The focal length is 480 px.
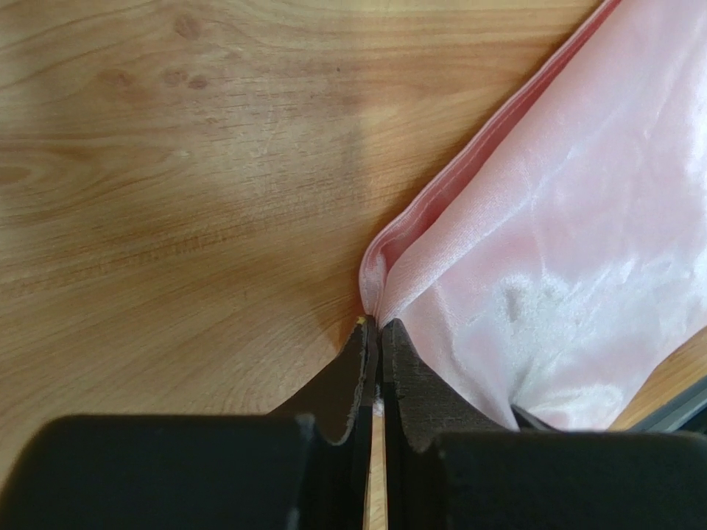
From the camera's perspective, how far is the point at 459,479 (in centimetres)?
3.1

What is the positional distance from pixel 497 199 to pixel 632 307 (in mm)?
142

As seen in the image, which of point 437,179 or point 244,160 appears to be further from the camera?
point 437,179

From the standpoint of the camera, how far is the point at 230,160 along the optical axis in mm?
122

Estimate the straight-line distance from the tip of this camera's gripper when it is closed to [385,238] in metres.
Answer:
0.030

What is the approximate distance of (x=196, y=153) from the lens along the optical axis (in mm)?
117

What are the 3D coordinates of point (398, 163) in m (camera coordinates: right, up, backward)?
(0.014, 0.031, -0.147)

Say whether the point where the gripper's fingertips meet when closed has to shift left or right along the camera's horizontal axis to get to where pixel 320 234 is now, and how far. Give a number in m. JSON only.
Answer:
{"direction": "left", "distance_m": 0.018}

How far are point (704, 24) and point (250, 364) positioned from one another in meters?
0.228

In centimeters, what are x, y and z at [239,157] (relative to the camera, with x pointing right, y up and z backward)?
(-2.8, 2.7, -12.3)

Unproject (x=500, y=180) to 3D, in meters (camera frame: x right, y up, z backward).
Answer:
(0.052, 0.030, -0.167)

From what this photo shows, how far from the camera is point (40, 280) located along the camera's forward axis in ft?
0.368

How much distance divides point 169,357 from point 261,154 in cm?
6.2

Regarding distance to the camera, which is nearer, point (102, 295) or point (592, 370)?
point (102, 295)

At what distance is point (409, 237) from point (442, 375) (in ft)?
0.212

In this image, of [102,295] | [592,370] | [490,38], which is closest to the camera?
[102,295]

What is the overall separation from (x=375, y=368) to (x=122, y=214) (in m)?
0.069

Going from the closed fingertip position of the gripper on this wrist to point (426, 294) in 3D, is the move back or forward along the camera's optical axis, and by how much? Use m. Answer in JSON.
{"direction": "forward", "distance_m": 0.023}

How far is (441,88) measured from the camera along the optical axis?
5.64 inches

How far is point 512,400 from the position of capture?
23.2 cm

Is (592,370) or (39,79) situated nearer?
(39,79)

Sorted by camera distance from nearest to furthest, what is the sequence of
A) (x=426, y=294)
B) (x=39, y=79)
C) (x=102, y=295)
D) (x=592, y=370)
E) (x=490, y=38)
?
(x=39, y=79), (x=102, y=295), (x=490, y=38), (x=426, y=294), (x=592, y=370)

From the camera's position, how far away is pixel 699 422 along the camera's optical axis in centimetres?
40.4

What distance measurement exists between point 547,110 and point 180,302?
13.8 centimetres

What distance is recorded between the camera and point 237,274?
13.6 centimetres

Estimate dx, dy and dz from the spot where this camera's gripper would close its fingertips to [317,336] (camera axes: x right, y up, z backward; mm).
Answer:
(-20, -3, -10)

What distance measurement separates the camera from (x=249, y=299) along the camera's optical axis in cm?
14.1
